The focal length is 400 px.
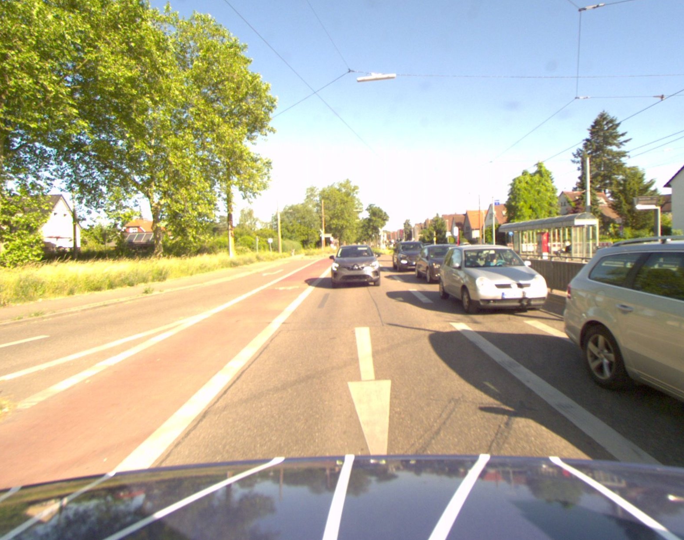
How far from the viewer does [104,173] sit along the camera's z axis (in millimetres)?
28447

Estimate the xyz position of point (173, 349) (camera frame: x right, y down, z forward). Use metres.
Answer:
(-2.94, 1.38, 7.09)

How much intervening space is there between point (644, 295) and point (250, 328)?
6.93m

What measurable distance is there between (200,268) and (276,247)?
32.5m

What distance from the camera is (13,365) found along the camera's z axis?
6630 millimetres

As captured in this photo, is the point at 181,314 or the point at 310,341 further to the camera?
the point at 181,314

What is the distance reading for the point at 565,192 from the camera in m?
69.8

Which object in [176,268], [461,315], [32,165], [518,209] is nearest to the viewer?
[461,315]

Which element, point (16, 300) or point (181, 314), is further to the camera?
point (16, 300)

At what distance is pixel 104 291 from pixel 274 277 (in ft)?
28.2

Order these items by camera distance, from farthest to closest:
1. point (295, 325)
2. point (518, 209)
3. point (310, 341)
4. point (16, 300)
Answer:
point (518, 209) > point (16, 300) > point (295, 325) > point (310, 341)

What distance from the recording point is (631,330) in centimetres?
351

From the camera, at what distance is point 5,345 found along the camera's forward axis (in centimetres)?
826

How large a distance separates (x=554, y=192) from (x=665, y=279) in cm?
6259

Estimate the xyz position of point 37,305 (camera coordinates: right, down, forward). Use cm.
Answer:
(-948, 109, 1272)

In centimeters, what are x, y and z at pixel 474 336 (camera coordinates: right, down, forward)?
(242, 120, 724)

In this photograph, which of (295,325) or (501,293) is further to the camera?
(295,325)

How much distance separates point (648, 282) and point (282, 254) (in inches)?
1807

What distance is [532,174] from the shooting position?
58981 mm

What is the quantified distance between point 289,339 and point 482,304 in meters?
3.79

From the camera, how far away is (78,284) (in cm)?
1464

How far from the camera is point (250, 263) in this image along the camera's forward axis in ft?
108

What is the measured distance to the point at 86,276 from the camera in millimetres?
15033
